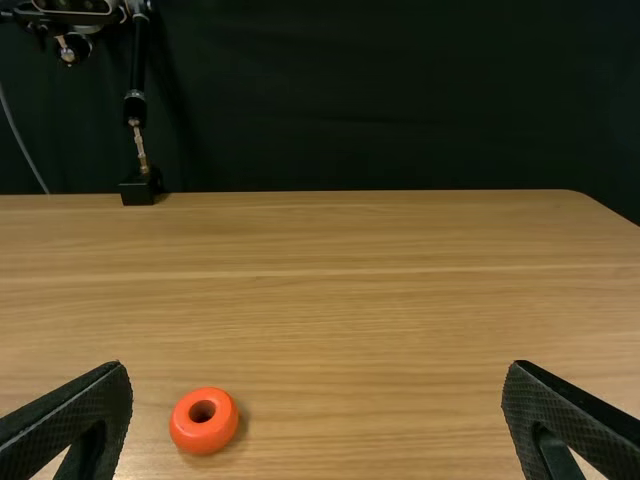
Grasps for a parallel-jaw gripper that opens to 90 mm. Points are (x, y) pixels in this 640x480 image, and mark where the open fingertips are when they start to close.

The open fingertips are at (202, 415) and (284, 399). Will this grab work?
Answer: No

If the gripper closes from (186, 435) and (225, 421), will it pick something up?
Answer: No

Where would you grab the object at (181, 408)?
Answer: [[155, 446], [253, 411]]

